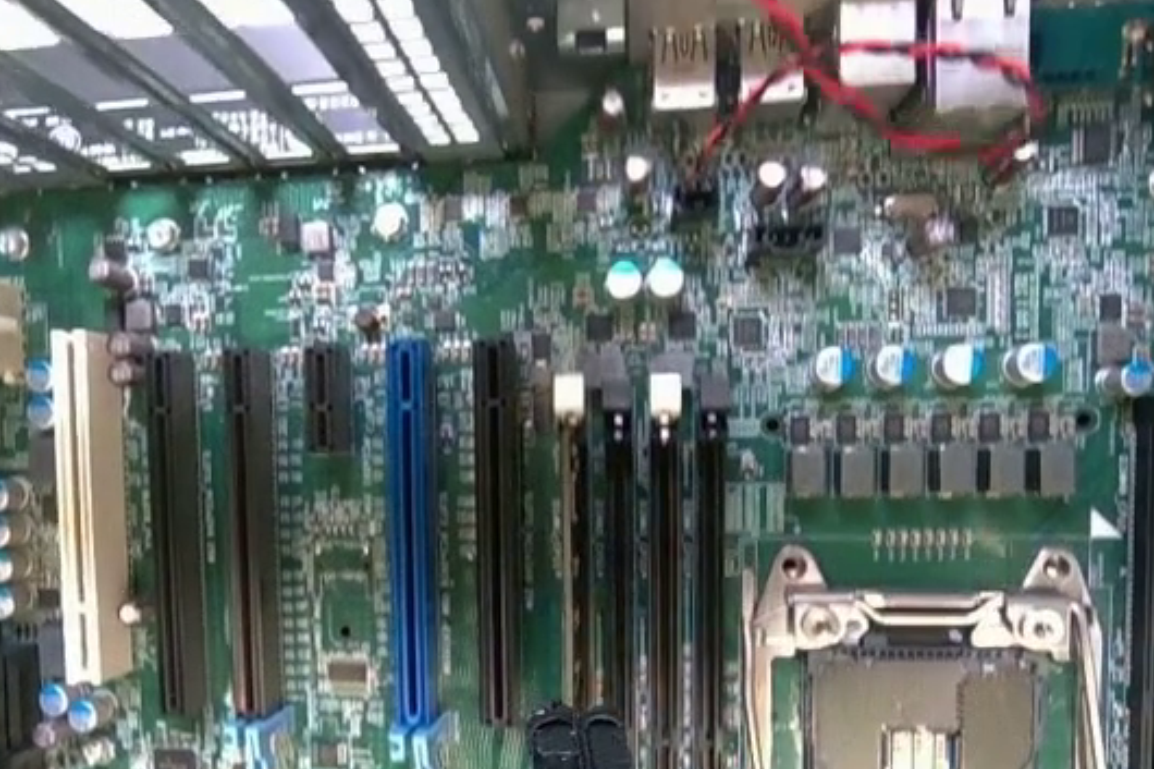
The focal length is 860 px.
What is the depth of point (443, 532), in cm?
20.9
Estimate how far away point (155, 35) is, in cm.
14.2
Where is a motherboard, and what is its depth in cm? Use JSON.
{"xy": [403, 456], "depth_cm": 19.9}
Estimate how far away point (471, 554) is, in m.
0.21
